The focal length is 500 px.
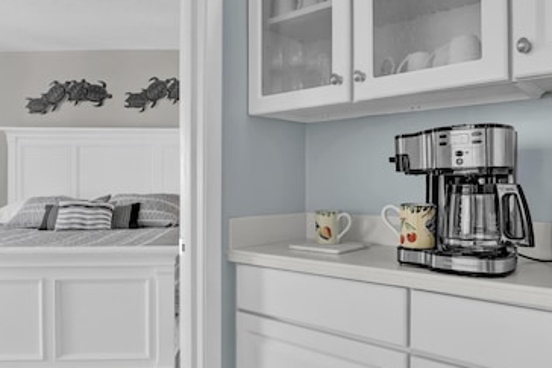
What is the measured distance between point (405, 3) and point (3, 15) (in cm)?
360

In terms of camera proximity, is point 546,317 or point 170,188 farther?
point 170,188

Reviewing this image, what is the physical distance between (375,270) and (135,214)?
9.99 feet

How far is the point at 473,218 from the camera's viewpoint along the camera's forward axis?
51.1 inches

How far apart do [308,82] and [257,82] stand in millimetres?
194

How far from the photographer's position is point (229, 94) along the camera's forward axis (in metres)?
1.70

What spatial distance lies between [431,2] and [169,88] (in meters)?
3.85

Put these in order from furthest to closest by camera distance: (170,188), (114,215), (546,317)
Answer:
(170,188) > (114,215) > (546,317)

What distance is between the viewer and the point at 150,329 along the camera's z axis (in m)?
2.59

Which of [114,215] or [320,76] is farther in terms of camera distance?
[114,215]

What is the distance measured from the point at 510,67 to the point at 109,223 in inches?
127

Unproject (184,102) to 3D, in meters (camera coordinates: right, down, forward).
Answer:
(-0.30, -0.27, 1.62)

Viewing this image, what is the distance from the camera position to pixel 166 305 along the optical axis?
257cm

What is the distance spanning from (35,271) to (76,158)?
98.1 inches

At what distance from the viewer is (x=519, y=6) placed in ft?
3.88

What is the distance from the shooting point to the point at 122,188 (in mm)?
4807

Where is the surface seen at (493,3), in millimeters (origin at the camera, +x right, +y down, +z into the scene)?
(525, -437, 1224)

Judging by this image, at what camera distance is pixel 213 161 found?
1606mm

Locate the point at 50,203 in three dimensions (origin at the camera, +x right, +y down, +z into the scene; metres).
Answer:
(-1.79, 0.16, 3.88)

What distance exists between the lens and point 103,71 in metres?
4.98

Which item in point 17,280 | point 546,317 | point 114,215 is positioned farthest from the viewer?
point 114,215

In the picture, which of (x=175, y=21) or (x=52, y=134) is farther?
(x=52, y=134)

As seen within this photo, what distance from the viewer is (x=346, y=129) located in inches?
75.9
